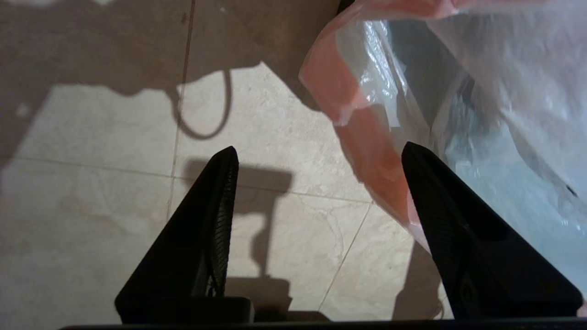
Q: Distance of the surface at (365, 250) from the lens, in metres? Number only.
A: 0.541
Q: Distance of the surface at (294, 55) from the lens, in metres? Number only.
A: 0.348
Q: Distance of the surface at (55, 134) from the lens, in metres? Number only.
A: 0.342
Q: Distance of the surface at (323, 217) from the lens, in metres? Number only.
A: 0.481
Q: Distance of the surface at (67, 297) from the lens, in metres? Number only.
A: 0.467
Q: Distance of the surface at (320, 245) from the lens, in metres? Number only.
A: 0.513
